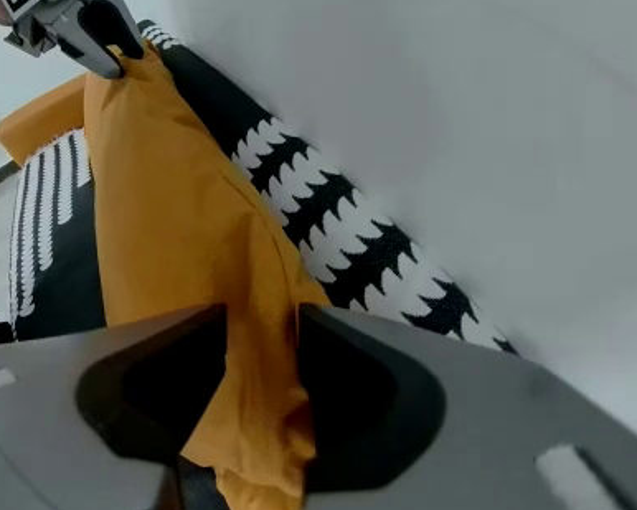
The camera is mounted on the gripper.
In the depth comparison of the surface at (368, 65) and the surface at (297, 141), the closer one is the surface at (368, 65).
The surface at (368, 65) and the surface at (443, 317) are 7.7 inches apart.
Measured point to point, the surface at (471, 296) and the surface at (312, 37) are 9.8 inches apart.
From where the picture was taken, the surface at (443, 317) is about 7.7 inches away.
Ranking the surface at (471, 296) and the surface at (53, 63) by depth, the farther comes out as the surface at (53, 63).
